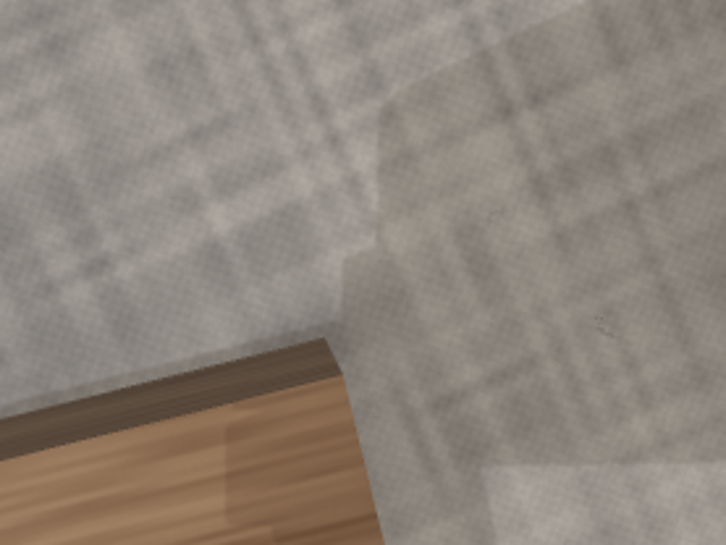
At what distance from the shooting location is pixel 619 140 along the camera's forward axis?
7.44 inches

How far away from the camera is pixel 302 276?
18.6 centimetres

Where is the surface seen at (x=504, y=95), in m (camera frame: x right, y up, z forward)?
(0.022, 0.028, 0.186)

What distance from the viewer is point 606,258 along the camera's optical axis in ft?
0.63

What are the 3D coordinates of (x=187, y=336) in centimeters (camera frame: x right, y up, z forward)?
(-2.8, -1.0, 18.5)

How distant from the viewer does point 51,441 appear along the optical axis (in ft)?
0.53

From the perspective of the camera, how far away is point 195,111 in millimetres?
180

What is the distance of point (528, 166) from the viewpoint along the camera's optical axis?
0.616ft

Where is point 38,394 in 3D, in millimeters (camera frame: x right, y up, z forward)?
(-51, -19, 183)

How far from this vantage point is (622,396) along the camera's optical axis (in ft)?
0.64

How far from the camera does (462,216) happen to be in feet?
0.61

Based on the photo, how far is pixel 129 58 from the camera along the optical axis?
0.18 m
